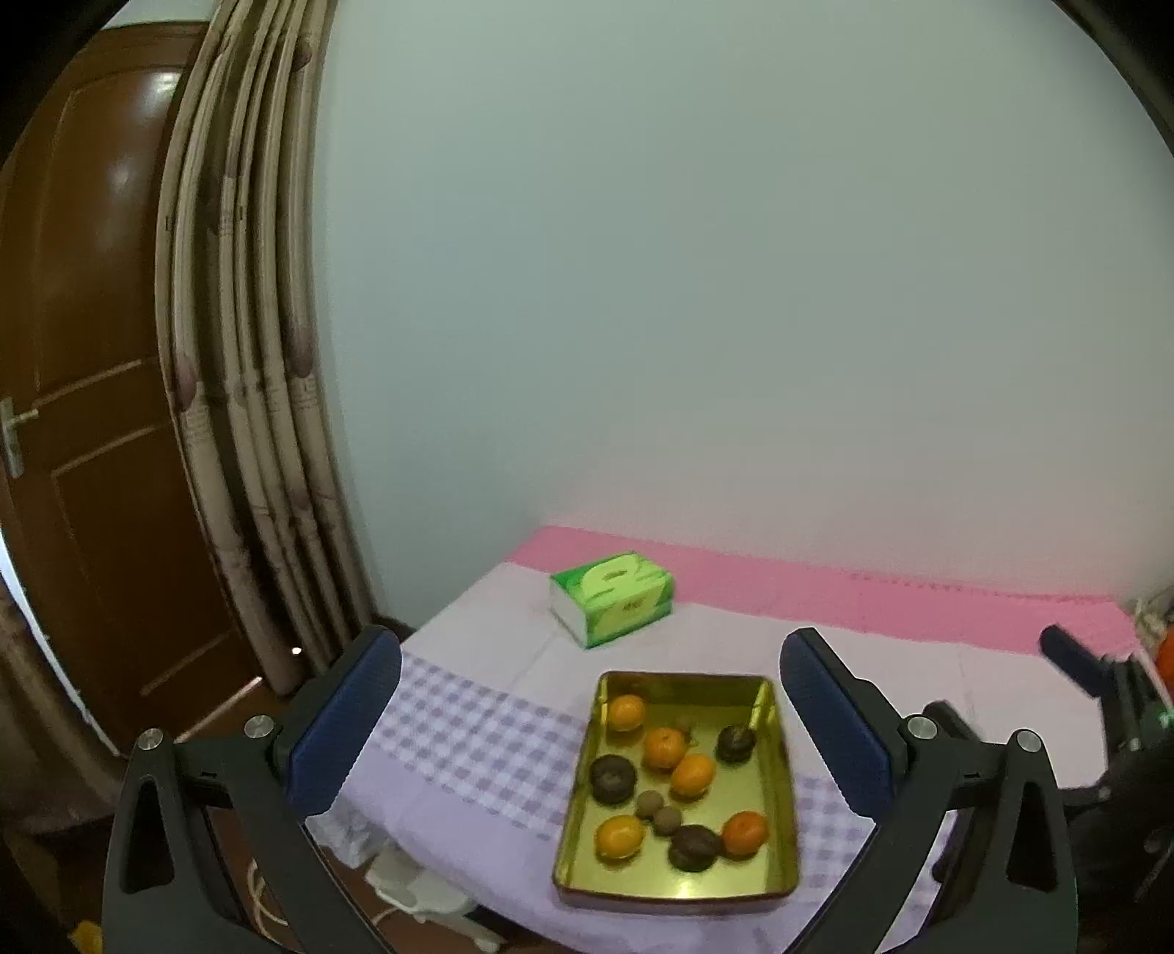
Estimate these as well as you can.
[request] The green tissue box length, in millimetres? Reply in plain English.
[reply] In the real world, the longest dimension of the green tissue box is about 160 mm.
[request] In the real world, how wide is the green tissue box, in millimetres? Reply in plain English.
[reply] A gripper closing on the green tissue box needs an opening of about 105 mm.
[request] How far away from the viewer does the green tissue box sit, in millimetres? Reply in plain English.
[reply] The z-distance from the camera to the green tissue box is 530 mm.
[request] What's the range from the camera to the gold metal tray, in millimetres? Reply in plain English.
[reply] The gold metal tray has a depth from the camera of 308 mm.
